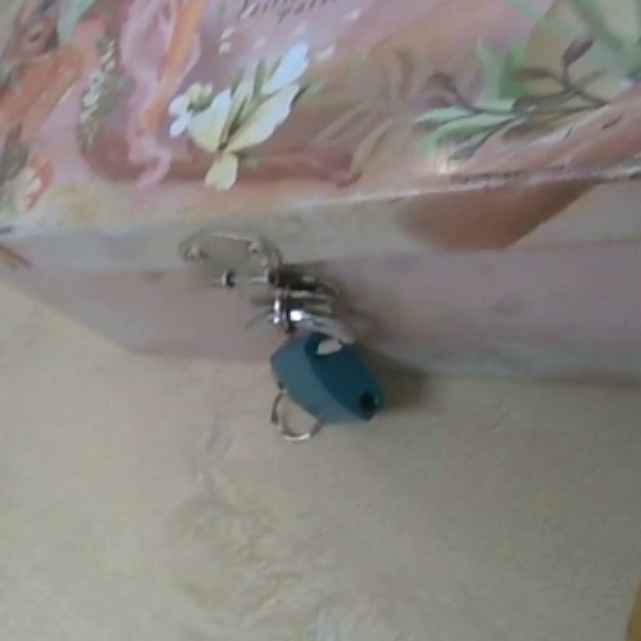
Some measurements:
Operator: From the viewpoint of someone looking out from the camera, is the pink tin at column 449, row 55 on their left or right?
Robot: right
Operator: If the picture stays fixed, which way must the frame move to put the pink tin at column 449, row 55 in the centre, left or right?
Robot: right
